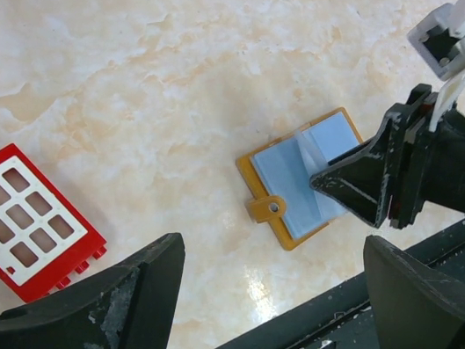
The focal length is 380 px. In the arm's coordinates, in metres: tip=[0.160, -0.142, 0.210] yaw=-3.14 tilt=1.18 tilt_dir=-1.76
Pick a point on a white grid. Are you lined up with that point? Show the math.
White grid: at (16, 218)
Where the gripper would land if lowered vertically: (170, 275)
Error right in the picture ~ -0.113 m
Error up in the picture ~ 0.032 m
Picture right, in the arm's axes = (cos(yaw), sin(yaw)) = (cos(-3.14), sin(-3.14)) = (-1.000, -0.002)
Picture up, in the arm's axes = (-sin(yaw), cos(yaw)) = (0.002, -1.000)
Move = error right * picture right + error up * picture up = -0.113 * (-1.000, -0.002) + 0.032 * (0.002, -1.000) = (0.113, -0.032) m
New position = tip + move = (0.160, -0.142) + (0.113, -0.032) = (0.273, -0.174) m
Length of the move = sqrt(0.113**2 + (-0.032)**2) = 0.117 m
Lined up (within 0.02 m)? 0.117 >= 0.02, so no
